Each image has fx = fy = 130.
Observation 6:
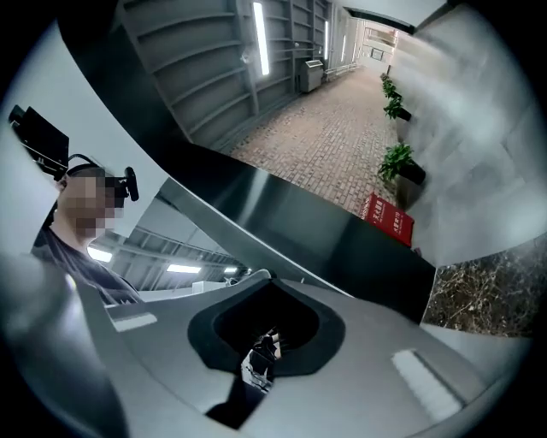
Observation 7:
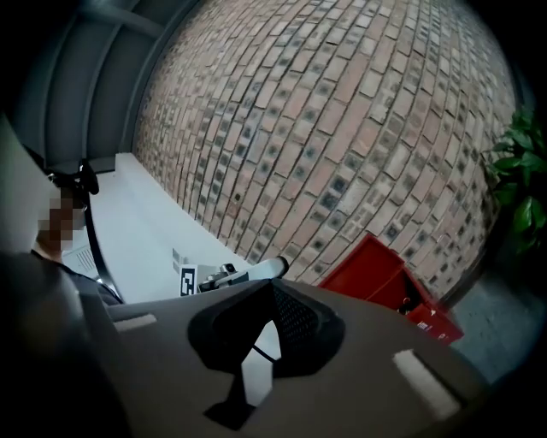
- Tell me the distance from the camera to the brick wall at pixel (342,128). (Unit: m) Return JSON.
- {"result_m": 0.32}
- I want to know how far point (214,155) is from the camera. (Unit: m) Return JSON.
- {"result_m": 0.51}
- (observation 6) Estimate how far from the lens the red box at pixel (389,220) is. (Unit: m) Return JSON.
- {"result_m": 1.01}
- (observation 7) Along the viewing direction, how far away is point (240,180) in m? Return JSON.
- {"result_m": 0.49}
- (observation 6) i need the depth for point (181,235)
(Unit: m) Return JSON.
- {"result_m": 2.22}
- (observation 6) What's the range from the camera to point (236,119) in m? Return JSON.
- {"result_m": 1.97}
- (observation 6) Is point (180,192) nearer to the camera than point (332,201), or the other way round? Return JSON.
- {"result": "point (180,192)"}
